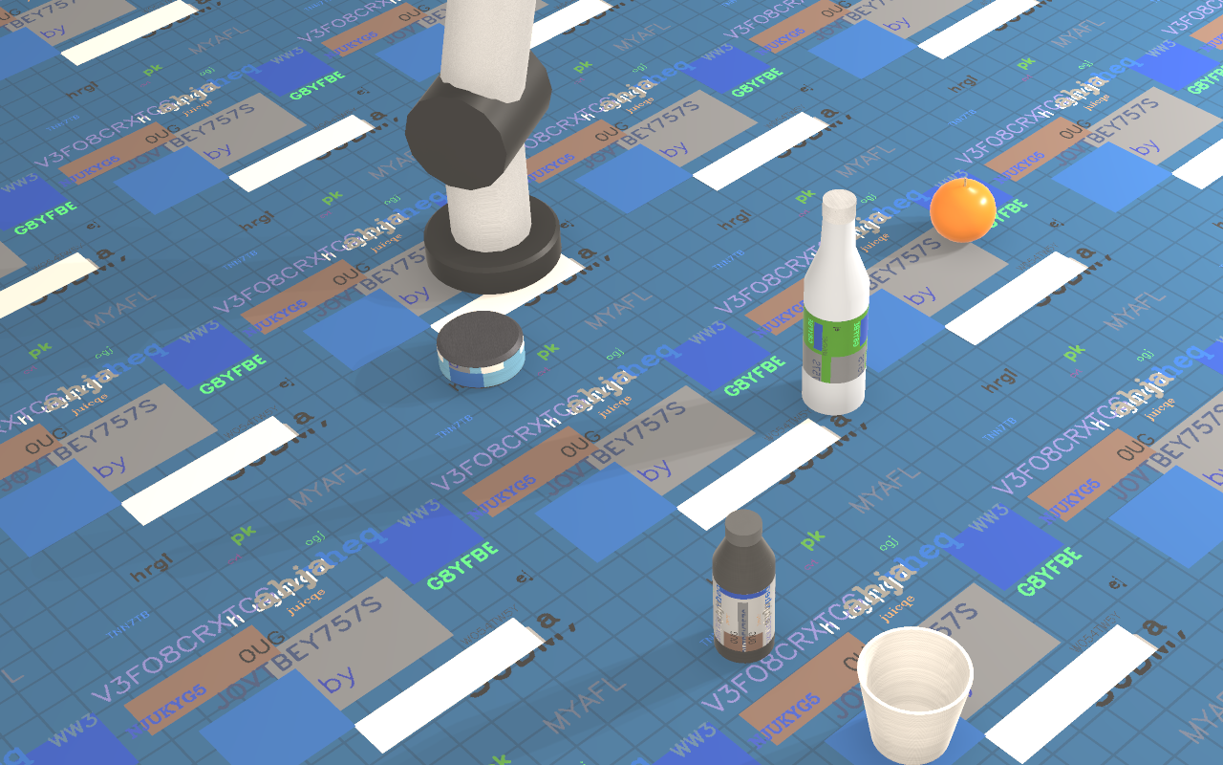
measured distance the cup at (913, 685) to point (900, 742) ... 0.07 m
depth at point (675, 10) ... 2.55 m
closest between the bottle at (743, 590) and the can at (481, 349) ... the bottle
